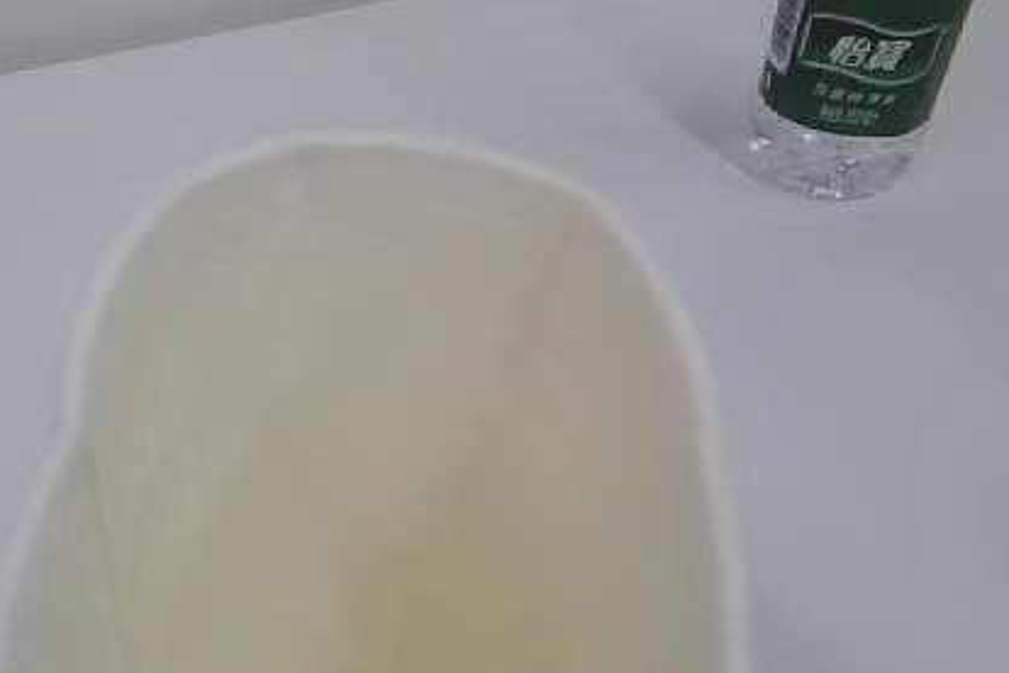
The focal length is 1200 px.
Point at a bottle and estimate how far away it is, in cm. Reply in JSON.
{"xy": [854, 69], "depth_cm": 40.0}
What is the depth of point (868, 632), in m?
0.297
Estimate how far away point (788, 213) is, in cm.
42.5
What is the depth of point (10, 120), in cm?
47.4
